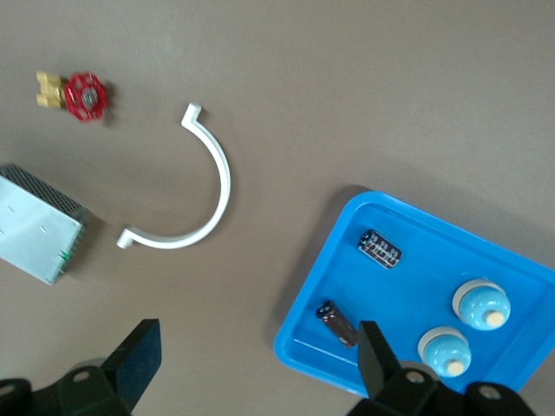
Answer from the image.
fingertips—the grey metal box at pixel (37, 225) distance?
The gap is 36.3 centimetres.
